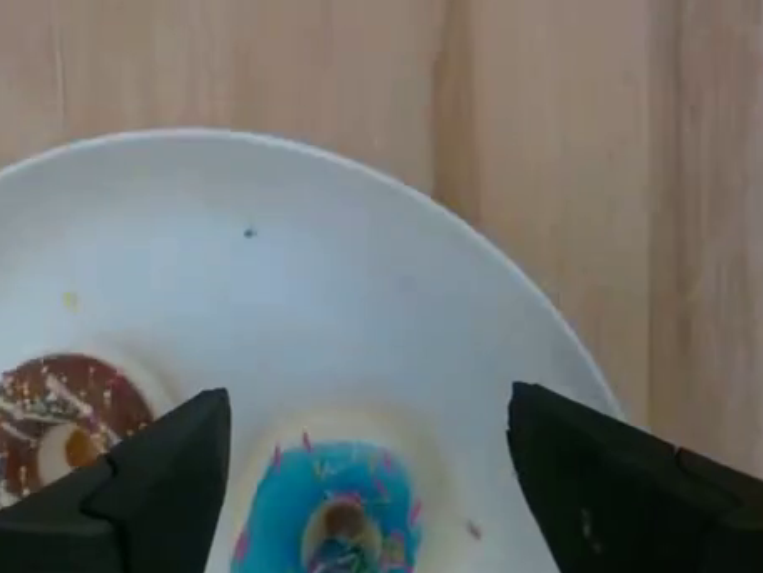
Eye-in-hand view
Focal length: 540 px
how far left-right is the small blue donut @ <336, 520> relative to the hand
Use a full sentence.
Laterally, the small blue donut @ <336, 520> lies away from the gripper tips by 6 millimeters to the left.
In the image, to point at the white plate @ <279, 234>, up or down for the end effector? Use a full sentence.
To face the white plate head-on, the arm should shift in its camera frame up.
Do I correct left or right to get aligned with the small sprinkled brown donut @ <62, 423>? Use a full sentence.
To center on the small sprinkled brown donut @ <62, 423>, the arm must translate left.
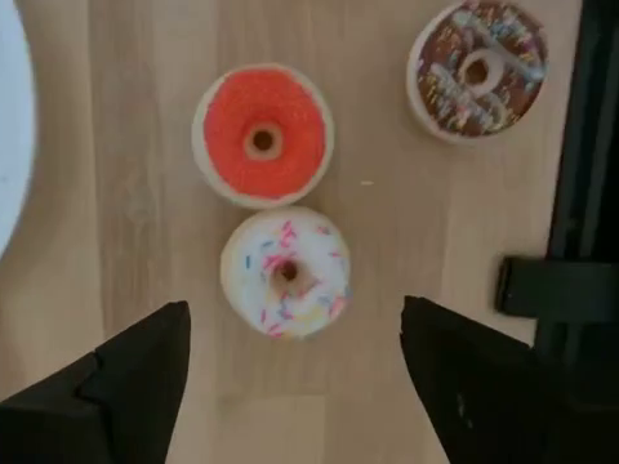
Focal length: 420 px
how far left-right is the black frame rail @ <584, 142> relative to the hand
Use a full sentence.
Laterally, the black frame rail @ <584, 142> lies away from the gripper tips by 122 millimeters to the right.
In the image, to point at the black frame rail @ <584, 142>, up or down for the end effector? Use a full sentence.
To face the black frame rail @ <584, 142> head-on, the arm should shift in its camera frame up.
